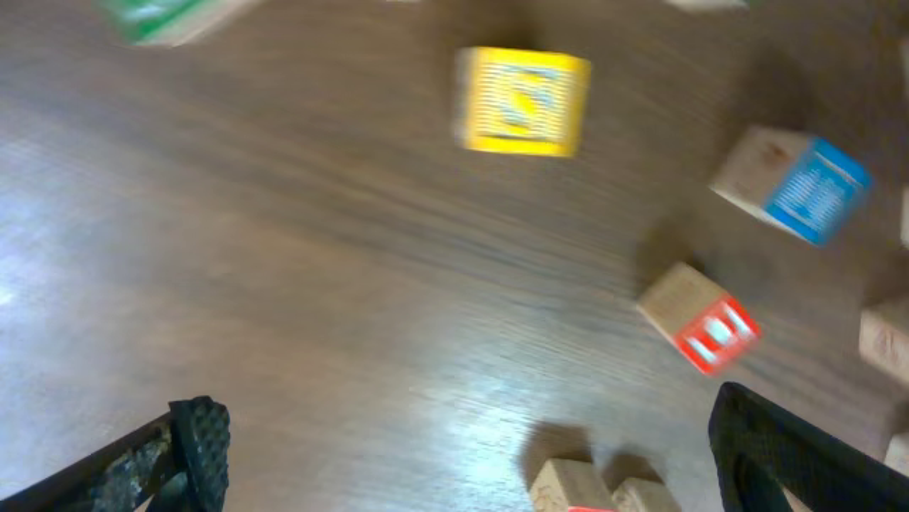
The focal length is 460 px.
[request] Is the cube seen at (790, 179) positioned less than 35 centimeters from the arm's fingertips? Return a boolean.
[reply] True
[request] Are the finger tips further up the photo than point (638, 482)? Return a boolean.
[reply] True
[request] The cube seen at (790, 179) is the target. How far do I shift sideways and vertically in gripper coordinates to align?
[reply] Right by 12.3 centimeters, up by 2.4 centimeters
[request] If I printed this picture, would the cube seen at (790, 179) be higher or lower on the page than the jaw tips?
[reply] Higher
